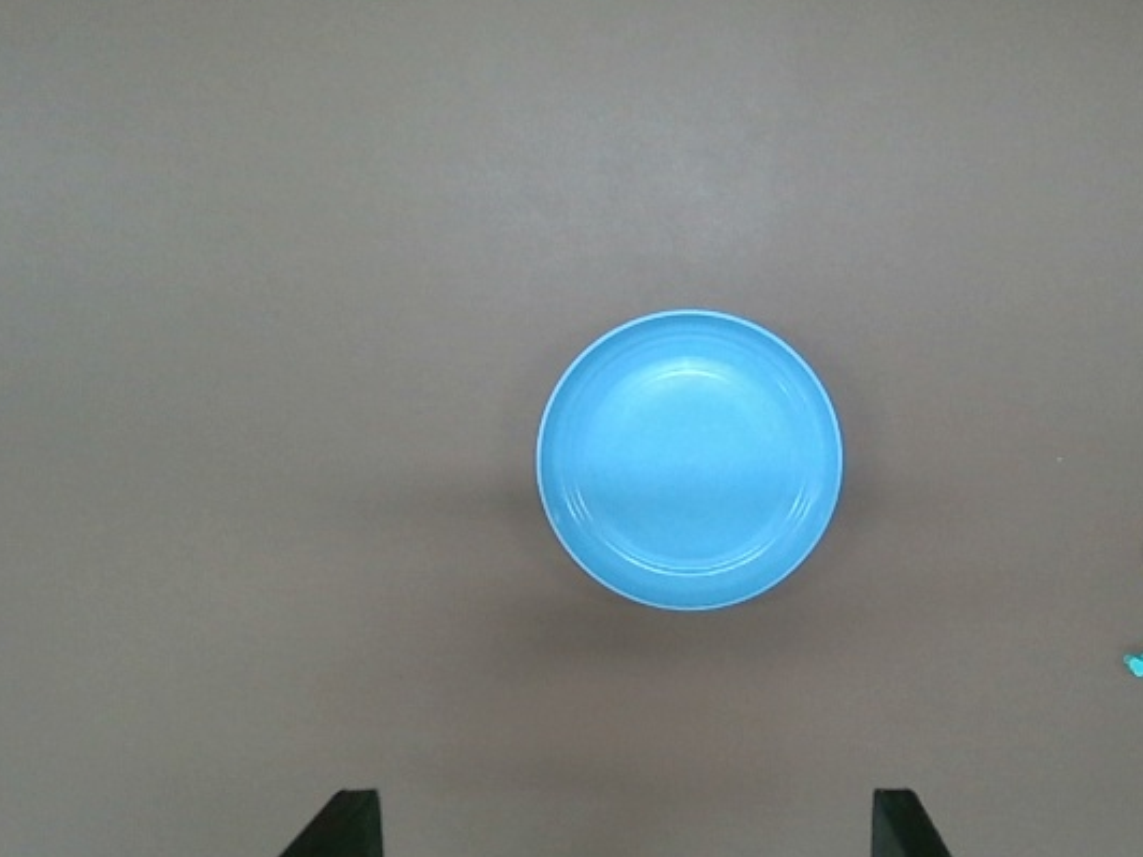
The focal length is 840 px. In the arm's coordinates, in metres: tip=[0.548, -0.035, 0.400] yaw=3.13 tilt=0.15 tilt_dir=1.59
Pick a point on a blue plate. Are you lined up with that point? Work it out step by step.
Blue plate: at (690, 439)
Where the gripper would land: (662, 442)
Gap right in the image ≈ 0.019 m
Gap up in the image ≈ 0.002 m
Image right, in the arm's axes = (cos(yaw), sin(yaw)) = (cos(3.13), sin(3.13)) = (-1.000, 0.012)
Image up, in the arm's axes = (-sin(yaw), cos(yaw)) = (-0.012, -1.000)
Move = gap right × image right + gap up × image up = 0.019 × (-1.000, 0.012) + 0.002 × (-0.012, -1.000) = (-0.019, -0.002) m
New position = tip + move = (0.548, -0.035) + (-0.019, -0.002) = (0.529, -0.037) m
Length of the move = √((-0.019)² + (-0.002)²) = 0.019 m
Lined up (within 0.02 m)? 0.019 < 0.02, so yes
